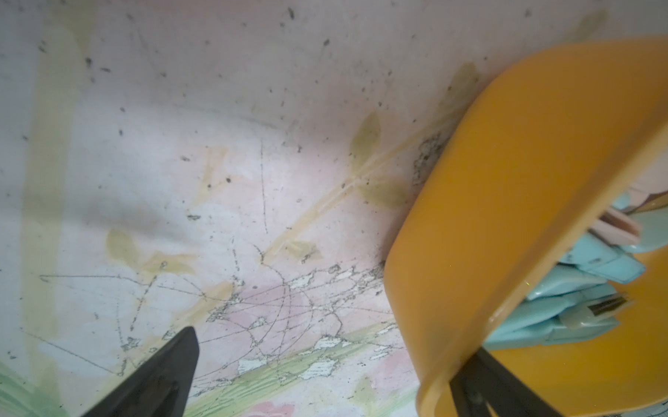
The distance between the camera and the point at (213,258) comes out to 11.8cm.
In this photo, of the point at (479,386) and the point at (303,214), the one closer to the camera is the point at (479,386).
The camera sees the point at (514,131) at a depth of 8.1cm.
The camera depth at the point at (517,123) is 8.1cm.
